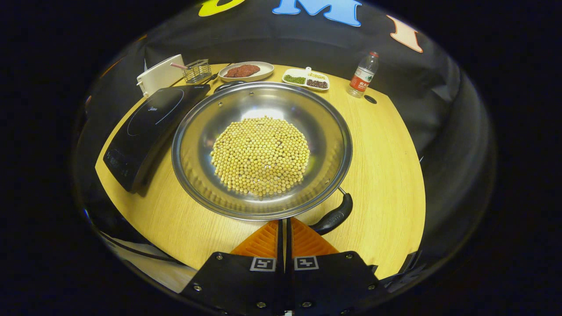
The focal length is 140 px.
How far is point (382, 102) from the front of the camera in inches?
16.02

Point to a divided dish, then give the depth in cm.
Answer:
(306, 79), 39.4 cm

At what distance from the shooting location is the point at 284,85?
0.718ft

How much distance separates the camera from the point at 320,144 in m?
0.210

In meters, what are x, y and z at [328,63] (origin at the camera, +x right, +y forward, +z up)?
(0.190, 0.425, 0.457)

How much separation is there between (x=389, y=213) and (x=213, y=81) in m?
0.657

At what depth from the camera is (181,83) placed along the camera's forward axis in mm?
381

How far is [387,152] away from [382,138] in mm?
46

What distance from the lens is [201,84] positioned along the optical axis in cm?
29.2

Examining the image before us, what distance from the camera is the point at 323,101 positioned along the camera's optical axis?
207mm

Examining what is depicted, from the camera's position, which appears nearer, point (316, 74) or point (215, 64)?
point (316, 74)

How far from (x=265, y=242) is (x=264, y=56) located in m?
0.699

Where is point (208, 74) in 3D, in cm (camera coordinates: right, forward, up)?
(-28.0, 38.9, 37.8)

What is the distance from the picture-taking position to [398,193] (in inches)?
8.68

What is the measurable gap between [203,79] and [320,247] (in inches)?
23.78

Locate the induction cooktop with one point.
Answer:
(149, 127)

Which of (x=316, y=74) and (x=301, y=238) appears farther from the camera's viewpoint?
(x=316, y=74)

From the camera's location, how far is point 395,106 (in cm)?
46.3

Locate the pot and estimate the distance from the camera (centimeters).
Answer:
[261, 149], 22.2 centimeters

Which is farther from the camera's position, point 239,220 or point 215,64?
point 215,64
